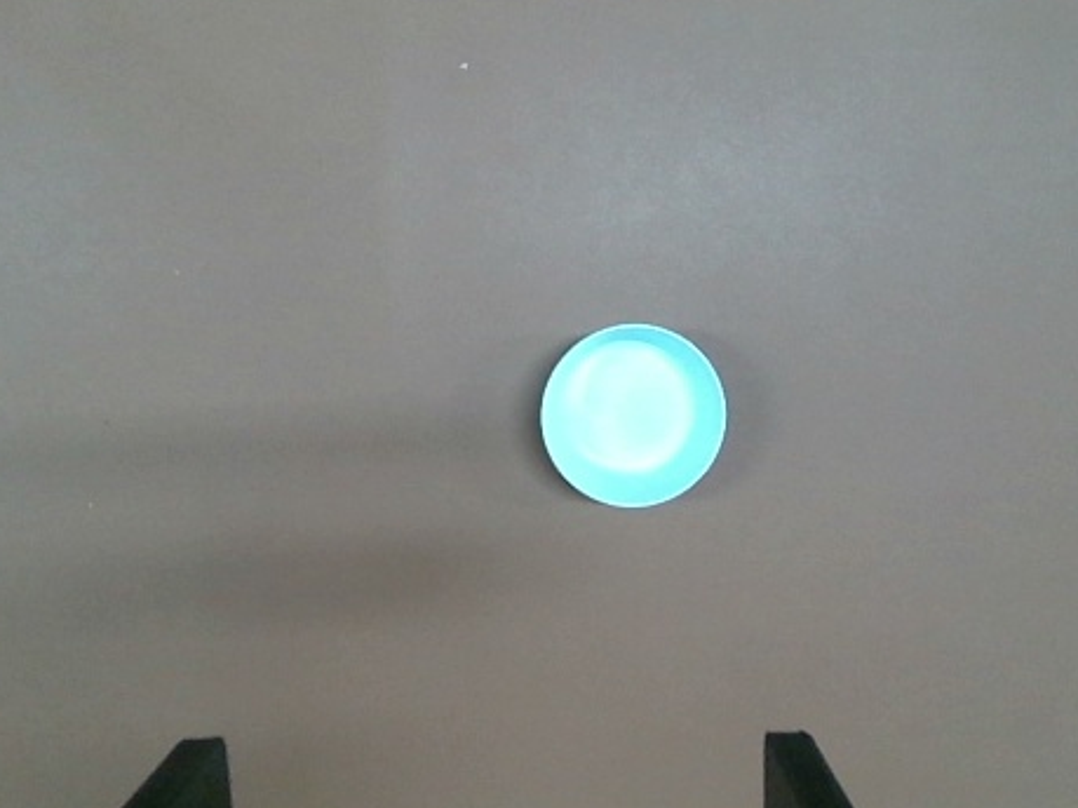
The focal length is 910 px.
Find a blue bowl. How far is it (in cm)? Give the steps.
Position in the image: (632, 416)
Endpoints: (539, 416), (726, 416)
Apparent size = 726 - 539 = 187 px
Physical size ≈ 12.5 cm
Depth = focal length · physical size / apparent size = 910 · 12.5 / 187 = 60.8 cm
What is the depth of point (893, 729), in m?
0.67
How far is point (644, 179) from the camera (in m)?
0.61
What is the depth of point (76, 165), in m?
0.60
